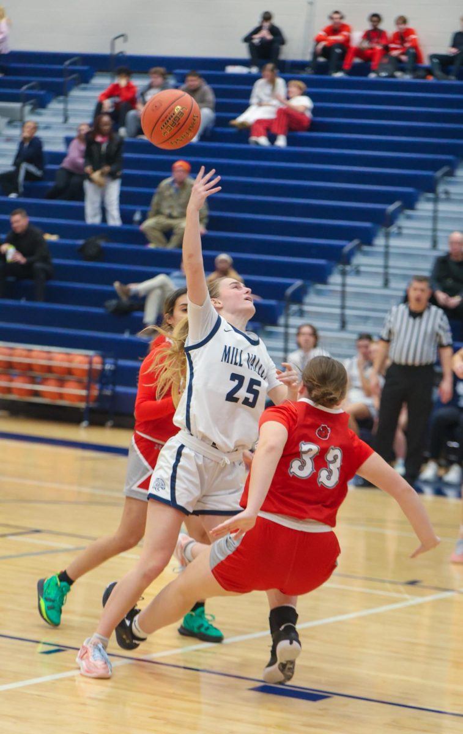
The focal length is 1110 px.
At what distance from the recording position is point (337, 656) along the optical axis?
4.76 meters

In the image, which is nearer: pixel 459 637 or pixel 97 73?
pixel 459 637

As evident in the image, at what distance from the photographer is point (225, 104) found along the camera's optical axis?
18344 millimetres

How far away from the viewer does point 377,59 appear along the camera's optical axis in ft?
59.3

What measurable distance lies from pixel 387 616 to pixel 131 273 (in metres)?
10.3

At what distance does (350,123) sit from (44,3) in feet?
27.3

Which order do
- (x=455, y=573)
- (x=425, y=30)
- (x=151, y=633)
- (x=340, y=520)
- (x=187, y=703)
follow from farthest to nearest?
(x=425, y=30) > (x=340, y=520) > (x=455, y=573) > (x=151, y=633) > (x=187, y=703)

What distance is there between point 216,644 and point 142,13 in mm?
18359

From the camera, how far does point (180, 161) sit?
51.0 ft

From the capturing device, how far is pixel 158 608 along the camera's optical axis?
4223 millimetres

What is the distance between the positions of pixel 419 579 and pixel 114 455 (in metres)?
5.16

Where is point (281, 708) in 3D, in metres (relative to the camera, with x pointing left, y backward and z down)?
(-0.18, -3.97, 1.23)

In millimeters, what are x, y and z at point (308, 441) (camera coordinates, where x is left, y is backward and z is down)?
(-279, -4004, 271)

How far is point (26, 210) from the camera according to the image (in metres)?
17.8

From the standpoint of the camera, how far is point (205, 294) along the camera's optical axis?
4.13 metres

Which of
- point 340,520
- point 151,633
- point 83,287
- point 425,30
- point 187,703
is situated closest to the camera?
point 187,703

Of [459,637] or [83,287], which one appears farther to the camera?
[83,287]

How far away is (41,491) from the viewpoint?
8.73m

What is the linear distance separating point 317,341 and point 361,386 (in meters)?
0.72

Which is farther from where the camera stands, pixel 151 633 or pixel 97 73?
pixel 97 73

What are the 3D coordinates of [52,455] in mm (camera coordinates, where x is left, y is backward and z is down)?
(1751, -10805, 864)

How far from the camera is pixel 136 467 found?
15.8ft

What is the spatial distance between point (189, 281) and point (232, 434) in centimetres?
63
